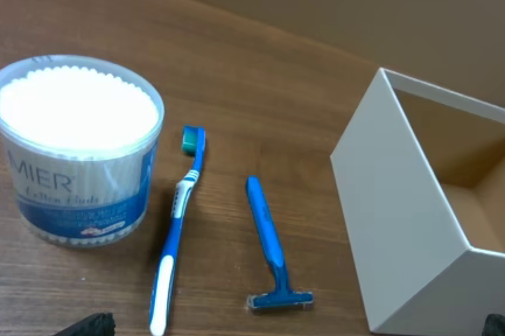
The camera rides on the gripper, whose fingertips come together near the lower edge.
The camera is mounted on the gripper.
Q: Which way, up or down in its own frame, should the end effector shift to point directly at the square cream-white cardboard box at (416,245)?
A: down
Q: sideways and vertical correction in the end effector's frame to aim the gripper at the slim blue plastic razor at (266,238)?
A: 2.6 centimeters to the left; 7.2 centimeters down
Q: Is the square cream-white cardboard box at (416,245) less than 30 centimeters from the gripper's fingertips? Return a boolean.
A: true
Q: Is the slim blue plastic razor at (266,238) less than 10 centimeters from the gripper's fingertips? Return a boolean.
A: false
